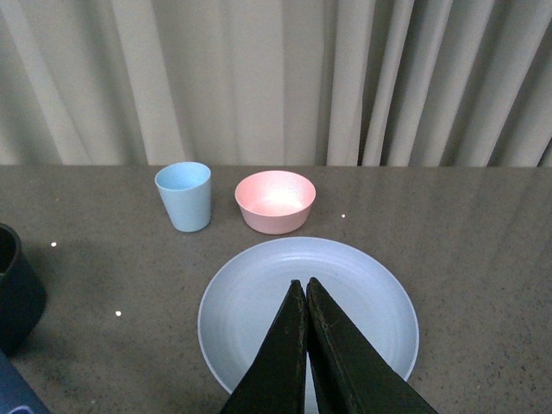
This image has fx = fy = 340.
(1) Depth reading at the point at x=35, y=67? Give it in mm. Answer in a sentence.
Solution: The distance from the camera to the point at x=35, y=67 is 553 mm.
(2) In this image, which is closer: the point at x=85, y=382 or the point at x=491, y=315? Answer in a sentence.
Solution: Out of the point at x=85, y=382 and the point at x=491, y=315, closest to the camera is the point at x=85, y=382.
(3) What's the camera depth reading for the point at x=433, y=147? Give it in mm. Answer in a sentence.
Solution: The camera is separated from the point at x=433, y=147 by 657 mm.
